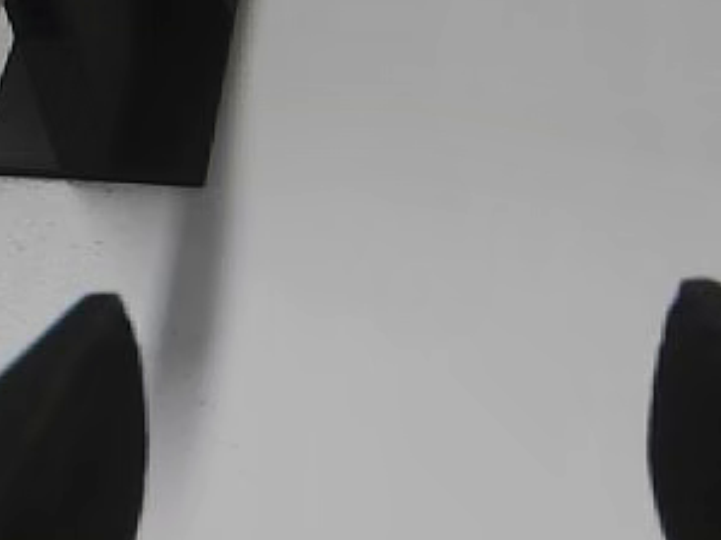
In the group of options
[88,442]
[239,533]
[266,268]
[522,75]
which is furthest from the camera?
[522,75]

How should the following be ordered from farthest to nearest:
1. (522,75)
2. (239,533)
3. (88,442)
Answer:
(522,75) > (239,533) > (88,442)

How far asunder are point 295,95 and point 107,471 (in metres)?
0.340

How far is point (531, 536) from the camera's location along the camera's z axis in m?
0.355

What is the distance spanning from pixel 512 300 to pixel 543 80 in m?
0.095

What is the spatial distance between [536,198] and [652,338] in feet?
0.208

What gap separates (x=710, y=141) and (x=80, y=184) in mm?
225

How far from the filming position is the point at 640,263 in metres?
0.400

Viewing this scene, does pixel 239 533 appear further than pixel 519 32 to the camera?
No

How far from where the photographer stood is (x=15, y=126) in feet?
1.382

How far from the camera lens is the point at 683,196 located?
0.414 metres

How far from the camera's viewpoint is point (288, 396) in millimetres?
376

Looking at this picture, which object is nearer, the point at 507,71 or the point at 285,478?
the point at 285,478

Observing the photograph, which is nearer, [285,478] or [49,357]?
[49,357]

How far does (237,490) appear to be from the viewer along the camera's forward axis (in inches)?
14.22

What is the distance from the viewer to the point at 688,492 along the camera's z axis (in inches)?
4.34

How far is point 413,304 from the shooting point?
392 mm

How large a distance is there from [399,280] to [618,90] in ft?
0.384

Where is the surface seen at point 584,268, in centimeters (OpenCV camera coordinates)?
(7.6, 0.0, 39.9)

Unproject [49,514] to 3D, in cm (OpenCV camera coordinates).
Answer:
(-2.3, 1.8, 9.2)

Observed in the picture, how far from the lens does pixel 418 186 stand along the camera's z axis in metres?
0.415

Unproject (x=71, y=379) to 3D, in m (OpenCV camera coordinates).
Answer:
(-0.023, 0.009, 0.099)

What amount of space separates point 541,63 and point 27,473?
378mm
